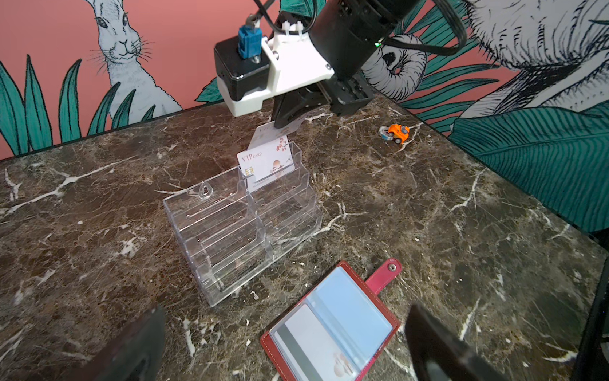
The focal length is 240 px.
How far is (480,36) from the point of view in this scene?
0.589m

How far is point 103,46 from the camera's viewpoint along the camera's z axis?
37.7 cm

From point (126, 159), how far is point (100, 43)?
18.3cm

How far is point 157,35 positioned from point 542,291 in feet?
2.545

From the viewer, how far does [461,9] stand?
0.594m

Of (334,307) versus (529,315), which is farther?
(529,315)

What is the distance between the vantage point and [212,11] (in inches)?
18.22

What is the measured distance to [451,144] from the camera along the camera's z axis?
642mm

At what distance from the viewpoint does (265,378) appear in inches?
11.04

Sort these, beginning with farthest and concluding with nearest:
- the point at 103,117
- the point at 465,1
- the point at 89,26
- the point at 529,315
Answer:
the point at 465,1, the point at 103,117, the point at 529,315, the point at 89,26

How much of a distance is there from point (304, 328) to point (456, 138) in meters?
0.655

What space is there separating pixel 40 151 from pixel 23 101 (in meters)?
0.078

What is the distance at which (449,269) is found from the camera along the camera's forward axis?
42.1 cm

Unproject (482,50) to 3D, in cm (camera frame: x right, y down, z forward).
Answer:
(41.2, -30.6, 59.6)

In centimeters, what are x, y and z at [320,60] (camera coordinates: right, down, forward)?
(1.3, -10.2, 20.4)

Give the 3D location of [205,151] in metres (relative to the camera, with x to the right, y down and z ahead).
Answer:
(-0.194, -0.071, 0.457)

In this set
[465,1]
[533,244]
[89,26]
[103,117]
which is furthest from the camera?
[465,1]

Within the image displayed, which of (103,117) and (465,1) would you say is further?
(465,1)

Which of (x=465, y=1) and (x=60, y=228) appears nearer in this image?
(x=60, y=228)

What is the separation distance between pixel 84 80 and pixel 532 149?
936mm

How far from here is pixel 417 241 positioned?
44.0cm

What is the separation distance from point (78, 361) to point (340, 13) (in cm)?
40.5

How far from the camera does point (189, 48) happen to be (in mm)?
476
